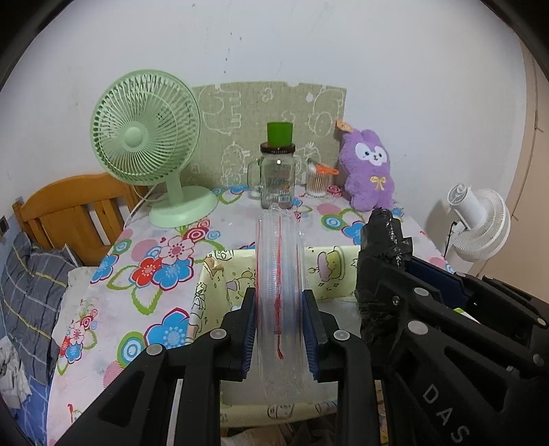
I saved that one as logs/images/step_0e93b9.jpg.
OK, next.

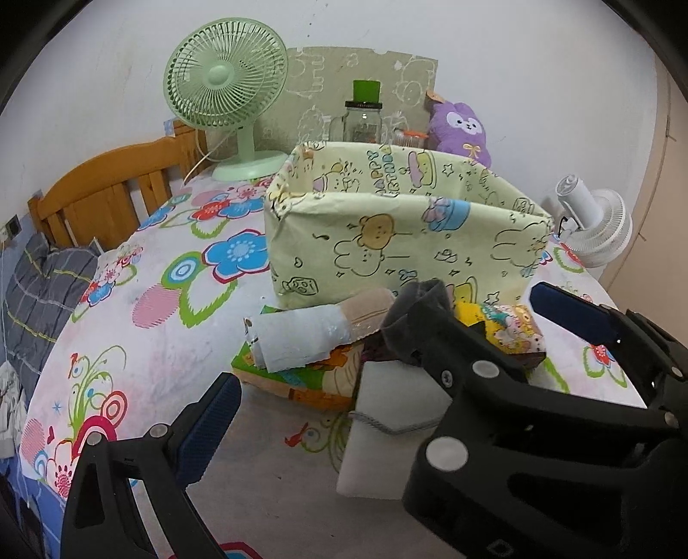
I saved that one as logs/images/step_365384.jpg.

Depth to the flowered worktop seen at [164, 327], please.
19cm
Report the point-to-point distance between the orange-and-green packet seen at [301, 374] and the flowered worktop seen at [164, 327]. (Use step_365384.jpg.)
14cm
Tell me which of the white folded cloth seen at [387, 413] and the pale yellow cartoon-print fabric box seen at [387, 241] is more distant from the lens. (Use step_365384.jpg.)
The pale yellow cartoon-print fabric box
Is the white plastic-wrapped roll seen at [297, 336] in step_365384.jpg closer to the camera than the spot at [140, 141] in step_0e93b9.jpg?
Yep
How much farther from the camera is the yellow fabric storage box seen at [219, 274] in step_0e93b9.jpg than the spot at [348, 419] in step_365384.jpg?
7cm
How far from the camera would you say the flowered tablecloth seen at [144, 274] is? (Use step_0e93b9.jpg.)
31cm
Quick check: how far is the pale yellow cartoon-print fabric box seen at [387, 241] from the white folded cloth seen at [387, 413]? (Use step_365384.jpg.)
9cm
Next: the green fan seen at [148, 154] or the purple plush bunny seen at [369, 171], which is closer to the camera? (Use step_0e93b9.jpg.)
The green fan
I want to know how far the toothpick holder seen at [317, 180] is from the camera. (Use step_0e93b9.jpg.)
50cm
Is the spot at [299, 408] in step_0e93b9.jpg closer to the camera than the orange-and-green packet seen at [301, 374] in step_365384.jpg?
Yep
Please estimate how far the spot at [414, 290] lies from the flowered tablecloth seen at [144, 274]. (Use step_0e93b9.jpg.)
37cm
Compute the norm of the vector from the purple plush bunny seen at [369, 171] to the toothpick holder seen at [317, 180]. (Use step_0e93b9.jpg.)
13cm
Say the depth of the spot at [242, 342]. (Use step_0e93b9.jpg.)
7cm
